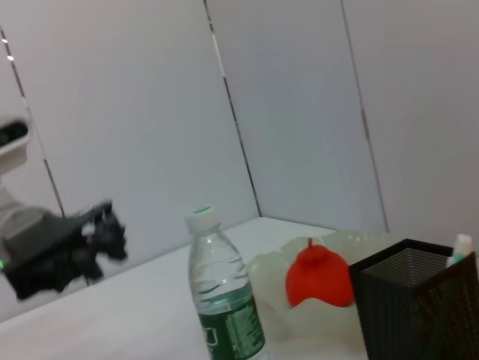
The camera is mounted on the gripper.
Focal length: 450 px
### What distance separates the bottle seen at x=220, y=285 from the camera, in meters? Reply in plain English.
From where the picture was taken, the bottle seen at x=220, y=285 is about 0.428 m away.

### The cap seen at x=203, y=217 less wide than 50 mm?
yes

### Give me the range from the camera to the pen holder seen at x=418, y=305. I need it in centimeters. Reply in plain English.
In this image, the depth of the pen holder seen at x=418, y=305 is roughly 33.1 cm.

